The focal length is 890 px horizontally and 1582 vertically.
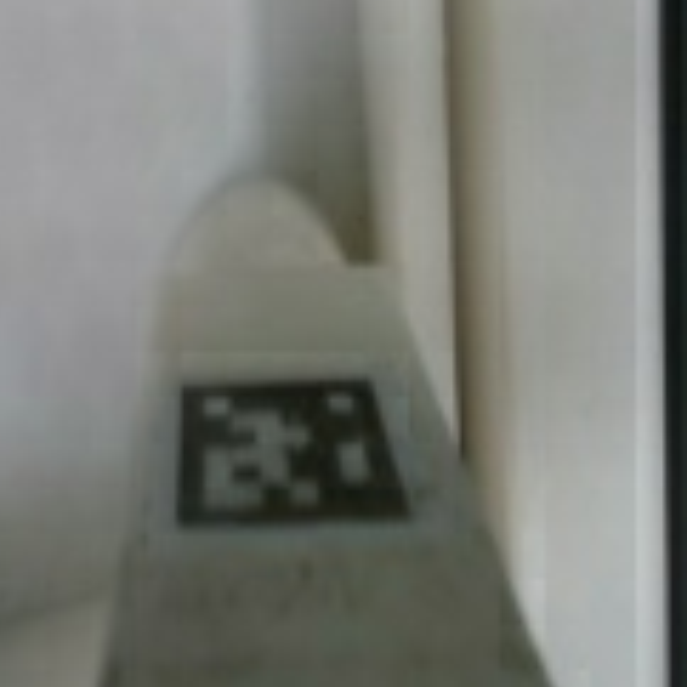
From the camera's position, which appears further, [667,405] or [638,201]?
[667,405]

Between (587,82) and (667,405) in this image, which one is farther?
(667,405)

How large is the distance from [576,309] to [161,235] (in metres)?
0.06

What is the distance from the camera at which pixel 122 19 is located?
0.13 m

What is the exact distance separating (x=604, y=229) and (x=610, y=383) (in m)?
0.01

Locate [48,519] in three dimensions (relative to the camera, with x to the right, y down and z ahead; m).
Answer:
(-0.047, 0.016, 0.137)

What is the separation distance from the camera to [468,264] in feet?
0.39

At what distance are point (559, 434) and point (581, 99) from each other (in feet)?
0.08

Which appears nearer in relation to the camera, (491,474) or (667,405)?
(491,474)

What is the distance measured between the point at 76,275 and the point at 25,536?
0.03 meters

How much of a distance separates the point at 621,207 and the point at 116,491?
3.02 inches

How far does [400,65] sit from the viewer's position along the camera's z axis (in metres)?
0.13

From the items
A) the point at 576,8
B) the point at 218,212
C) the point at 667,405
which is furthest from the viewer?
the point at 667,405

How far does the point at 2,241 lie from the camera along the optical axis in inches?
5.11

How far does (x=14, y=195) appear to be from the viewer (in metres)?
0.13

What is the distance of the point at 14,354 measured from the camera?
13.2cm

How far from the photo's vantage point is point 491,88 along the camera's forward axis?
112 millimetres

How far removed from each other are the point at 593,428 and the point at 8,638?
3.51 inches

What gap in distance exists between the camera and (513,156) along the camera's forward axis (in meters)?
0.11

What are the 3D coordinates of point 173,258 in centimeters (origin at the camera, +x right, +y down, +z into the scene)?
(-2.6, -0.7, 13.4)

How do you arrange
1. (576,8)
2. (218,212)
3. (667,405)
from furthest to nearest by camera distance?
(667,405) → (218,212) → (576,8)

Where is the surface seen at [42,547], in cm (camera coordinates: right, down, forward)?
(-4.8, 1.8, 13.8)

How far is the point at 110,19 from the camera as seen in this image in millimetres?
127
